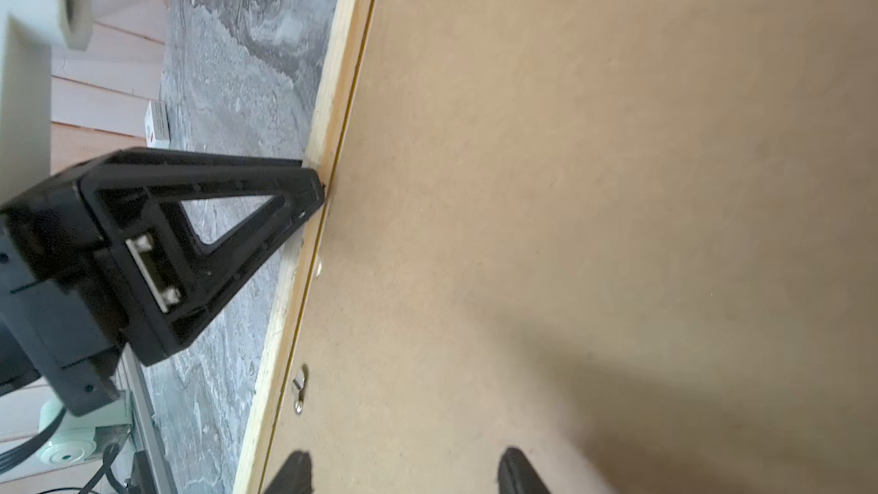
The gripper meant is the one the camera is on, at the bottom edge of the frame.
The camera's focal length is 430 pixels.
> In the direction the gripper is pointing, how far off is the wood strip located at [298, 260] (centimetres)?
10.8 centimetres.
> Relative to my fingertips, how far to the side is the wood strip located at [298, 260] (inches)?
Left: 1.8 inches.
